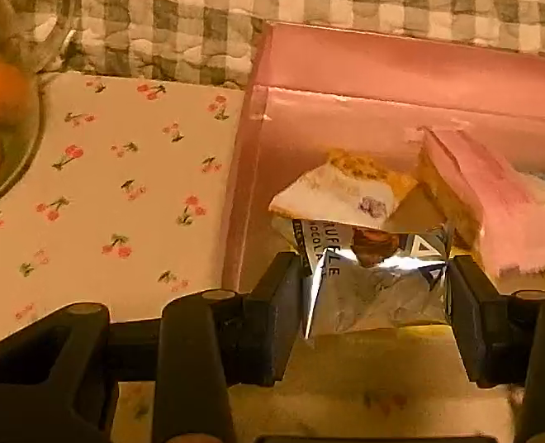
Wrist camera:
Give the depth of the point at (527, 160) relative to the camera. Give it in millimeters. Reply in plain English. The point at (527, 160) has a depth from the camera of 332 mm.
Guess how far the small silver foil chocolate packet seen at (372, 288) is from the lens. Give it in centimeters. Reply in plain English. Relative to the camera, the small silver foil chocolate packet seen at (372, 288) sits at a depth of 14.6 cm.
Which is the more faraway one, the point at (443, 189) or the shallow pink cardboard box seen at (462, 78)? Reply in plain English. Out of the point at (443, 189) and the shallow pink cardboard box seen at (462, 78), the one further from the camera is the shallow pink cardboard box seen at (462, 78).
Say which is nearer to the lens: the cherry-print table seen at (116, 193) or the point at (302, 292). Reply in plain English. Weighing the cherry-print table seen at (116, 193) against the point at (302, 292) for camera distance, the nearer is the point at (302, 292).
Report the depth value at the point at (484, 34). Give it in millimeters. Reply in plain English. From where the picture was taken, the point at (484, 34) is about 353 mm away.
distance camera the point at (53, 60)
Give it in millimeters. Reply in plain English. The estimated depth of the point at (53, 60) from the camera is 352 mm.
